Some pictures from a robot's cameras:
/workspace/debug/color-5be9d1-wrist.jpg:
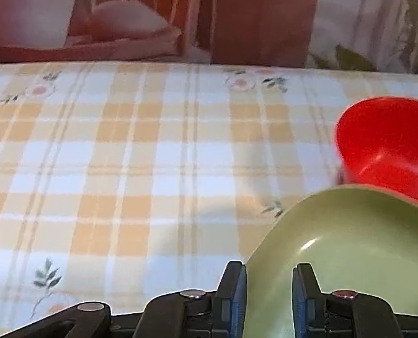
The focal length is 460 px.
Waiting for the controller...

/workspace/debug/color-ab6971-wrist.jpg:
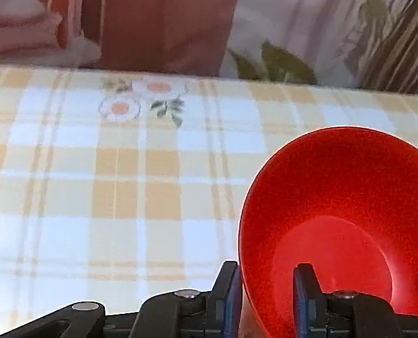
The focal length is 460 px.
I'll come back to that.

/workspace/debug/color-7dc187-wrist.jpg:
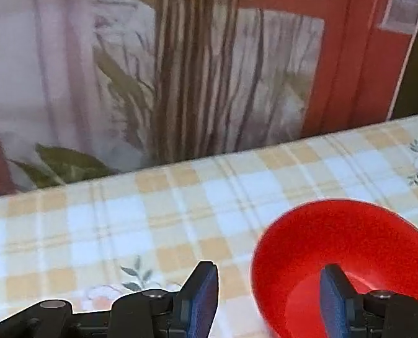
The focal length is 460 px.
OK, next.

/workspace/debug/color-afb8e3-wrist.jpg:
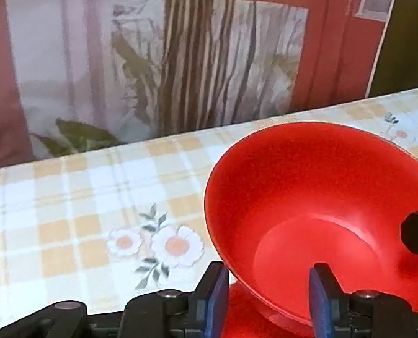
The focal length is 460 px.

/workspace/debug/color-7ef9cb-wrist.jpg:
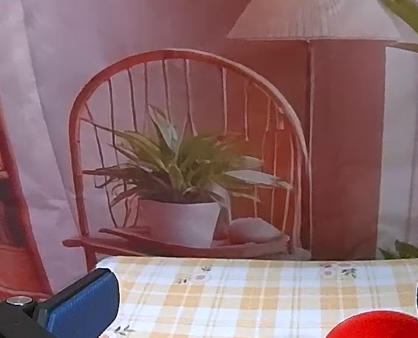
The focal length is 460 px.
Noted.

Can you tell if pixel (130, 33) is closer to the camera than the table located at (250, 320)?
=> no
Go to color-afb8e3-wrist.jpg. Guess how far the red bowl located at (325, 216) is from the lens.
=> approximately 230 mm
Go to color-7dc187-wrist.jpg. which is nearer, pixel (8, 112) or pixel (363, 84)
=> pixel (8, 112)
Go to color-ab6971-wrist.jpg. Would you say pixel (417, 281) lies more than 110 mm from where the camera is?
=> yes
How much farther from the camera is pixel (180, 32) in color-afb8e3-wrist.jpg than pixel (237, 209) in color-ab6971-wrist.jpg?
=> 163 mm
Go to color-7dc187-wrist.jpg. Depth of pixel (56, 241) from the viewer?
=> approximately 320 mm
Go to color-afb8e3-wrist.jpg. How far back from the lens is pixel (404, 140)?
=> approximately 454 mm
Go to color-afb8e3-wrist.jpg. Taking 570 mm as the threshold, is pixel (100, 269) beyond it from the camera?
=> no
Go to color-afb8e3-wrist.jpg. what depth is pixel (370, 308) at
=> approximately 98 mm
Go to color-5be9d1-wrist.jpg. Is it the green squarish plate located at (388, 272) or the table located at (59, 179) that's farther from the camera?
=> the table
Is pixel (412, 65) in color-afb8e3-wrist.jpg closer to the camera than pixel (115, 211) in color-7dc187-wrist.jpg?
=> no
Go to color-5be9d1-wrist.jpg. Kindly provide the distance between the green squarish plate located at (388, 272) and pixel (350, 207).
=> approximately 41 mm
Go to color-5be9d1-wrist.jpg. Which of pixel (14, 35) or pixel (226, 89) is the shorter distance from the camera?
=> pixel (226, 89)
